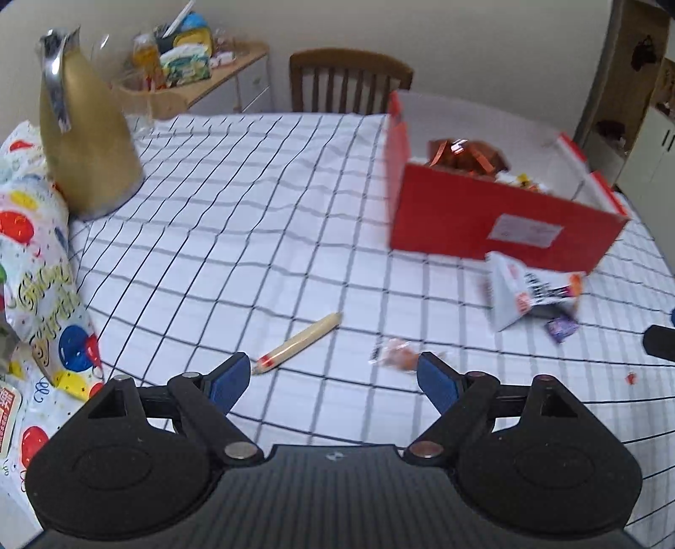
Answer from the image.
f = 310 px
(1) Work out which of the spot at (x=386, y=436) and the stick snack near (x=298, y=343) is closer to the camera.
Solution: spot at (x=386, y=436)
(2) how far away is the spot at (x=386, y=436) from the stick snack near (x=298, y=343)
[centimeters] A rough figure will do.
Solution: 10
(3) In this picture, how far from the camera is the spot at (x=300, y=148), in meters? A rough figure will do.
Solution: 0.45
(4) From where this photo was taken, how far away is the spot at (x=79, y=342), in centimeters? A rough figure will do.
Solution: 22
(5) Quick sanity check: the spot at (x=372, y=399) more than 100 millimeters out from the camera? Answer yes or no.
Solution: Yes.
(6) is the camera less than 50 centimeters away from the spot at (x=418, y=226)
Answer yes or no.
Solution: Yes.
